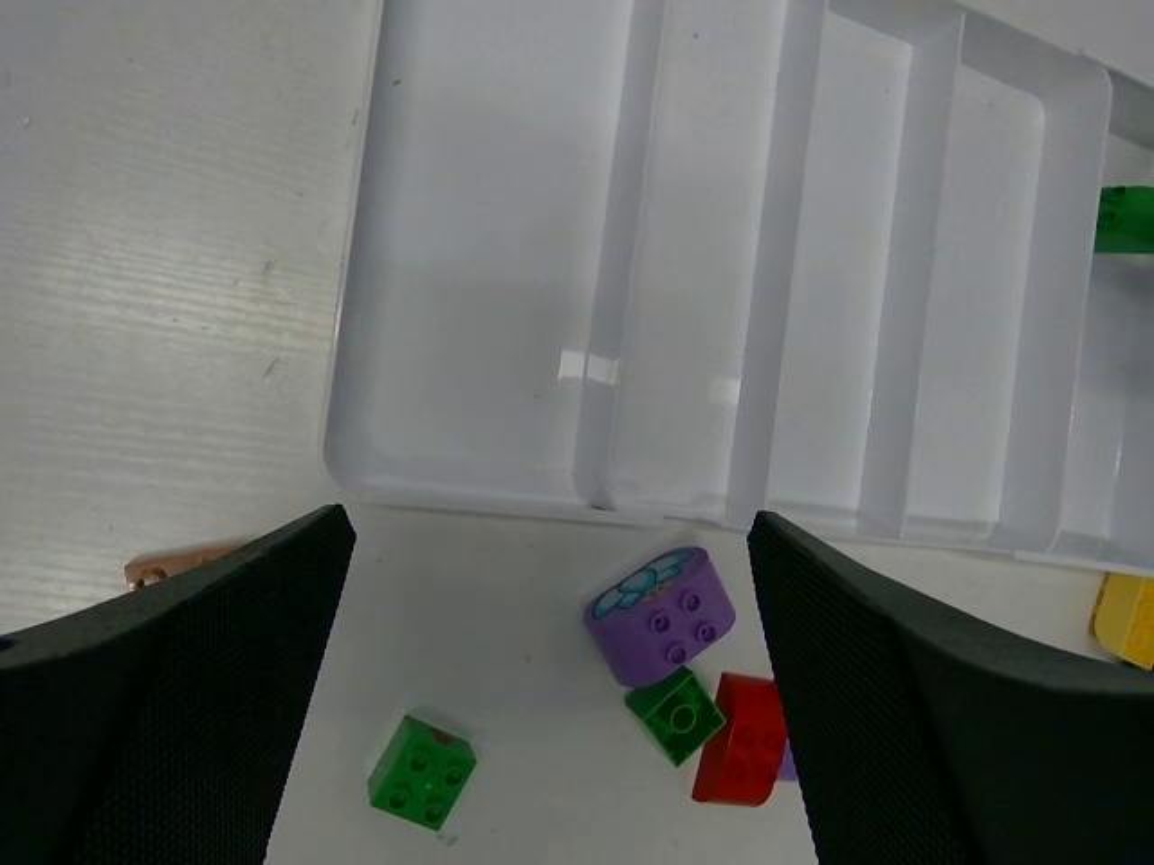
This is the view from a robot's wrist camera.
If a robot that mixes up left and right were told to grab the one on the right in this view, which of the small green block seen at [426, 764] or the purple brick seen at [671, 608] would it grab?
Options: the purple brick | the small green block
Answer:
the small green block
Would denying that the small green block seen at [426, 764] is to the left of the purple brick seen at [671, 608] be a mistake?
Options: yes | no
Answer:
yes
